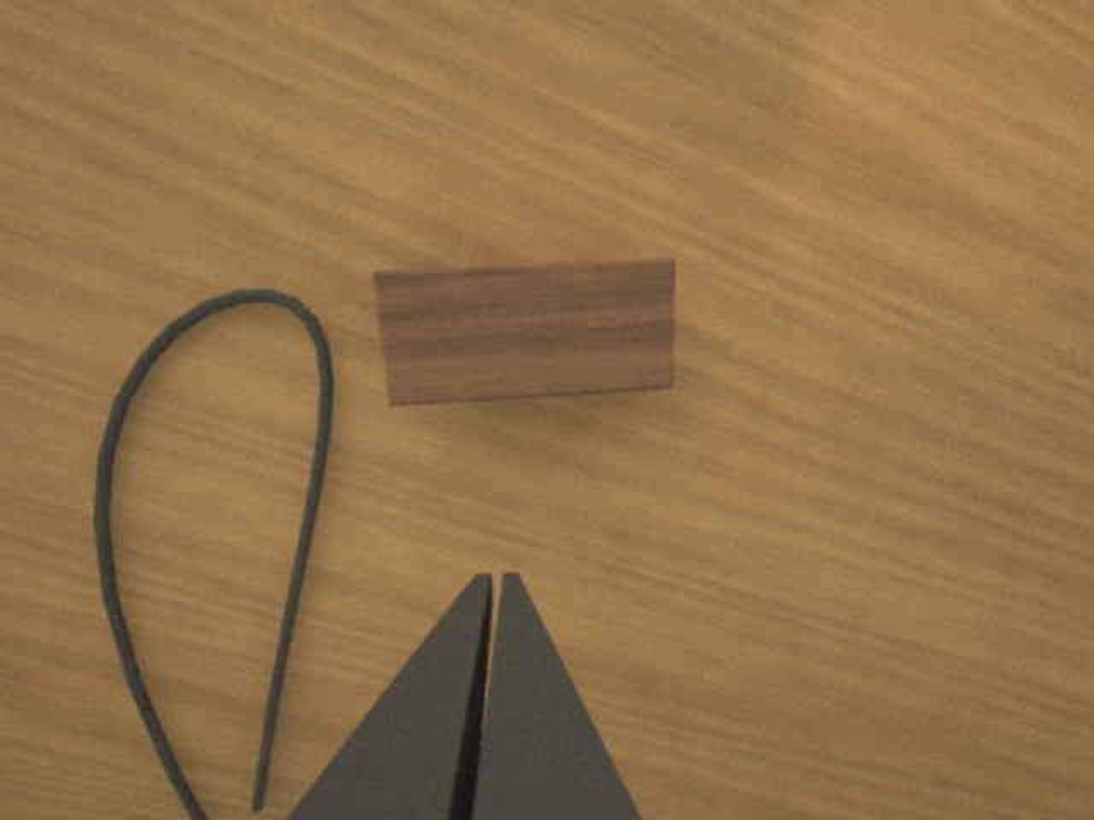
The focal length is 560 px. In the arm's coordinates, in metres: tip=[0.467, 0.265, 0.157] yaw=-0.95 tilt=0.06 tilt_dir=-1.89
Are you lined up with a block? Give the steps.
Block: at (525, 330)
Spot straight below the gripper: (500, 496)
Error right in the picture ≈ 0.010 m
Error up in the picture ≈ 0.065 m
Picture right, in the arm's axes = (cos(yaw), sin(yaw)) = (cos(-0.95), sin(-0.95)) = (0.582, -0.813)
Picture up, in the arm's axes = (-sin(yaw), cos(yaw)) = (0.813, 0.582)
Move = error right × picture right + error up × picture up = 0.010 × (0.582, -0.813) + 0.065 × (0.813, 0.582) = (0.059, 0.030) m
Target = tip + move = (0.467, 0.265) + (0.059, 0.030) = (0.526, 0.295) m
Length of the move = √(0.059² + 0.030²) = 0.066 m
Lined up (within 0.02 m)? 0.066 ≥ 0.02, so no
